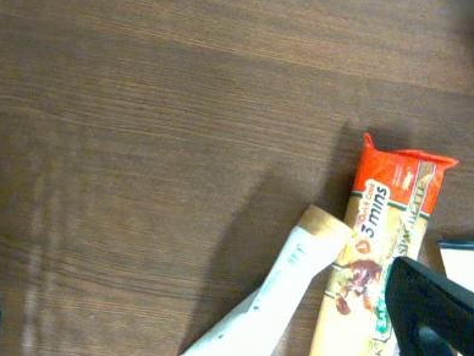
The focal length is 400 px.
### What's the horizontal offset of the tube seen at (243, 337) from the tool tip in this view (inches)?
right by 2

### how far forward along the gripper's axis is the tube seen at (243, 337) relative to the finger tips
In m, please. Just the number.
0.19

